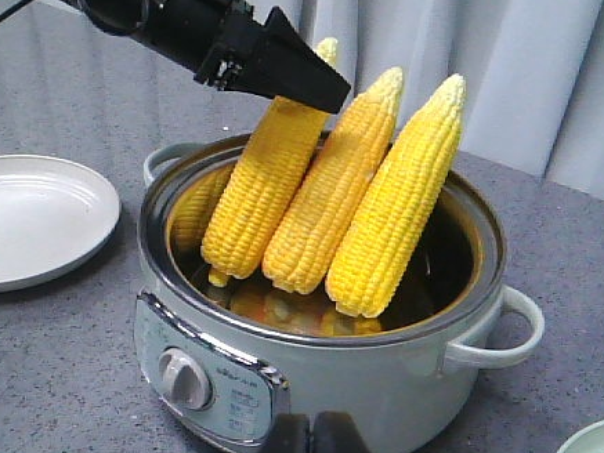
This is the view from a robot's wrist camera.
How long do you think the cob at (373, 253) is? Reply in plain English.
Along its longest axis, the cob at (373, 253) measures 18.3 centimetres.
Planning a pinch grasp: is the cob at (373, 253) narrower than the 7 centimetres finger gap?
yes
